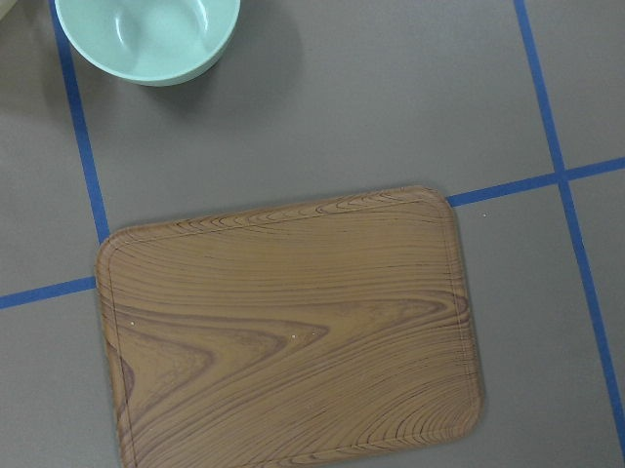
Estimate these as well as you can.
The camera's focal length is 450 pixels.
Depth to the surface at column 263, row 85, please. (in cm) A rough figure will do. Answer in JSON.
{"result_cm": 39}
Judging from the image, how far is the surface at column 437, row 72 from the surface at column 408, row 253, in cm? A rough figure will do. Answer in JSON.
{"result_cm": 17}
Distance of the surface at column 360, row 127 from the lens, in cm? A rough figure will do. Answer in JSON.
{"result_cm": 40}
How far is the surface at column 415, row 359 from where the picture was taken, in cm? A rough figure will do. Answer in JSON.
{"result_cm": 37}
Give me the range from the camera to the surface at column 282, row 225. (in cm) A rough figure will do. Answer in JSON.
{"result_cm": 37}
If I drew a straight line from the surface at column 129, row 296 to the surface at column 282, row 225, how long would it be, in cm? A rough figure will do. Answer in JSON.
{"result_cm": 13}
How far are the surface at column 360, row 127 and the surface at column 263, row 85 from each other, in cm? A rough figure will do. Answer in JSON.
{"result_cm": 9}
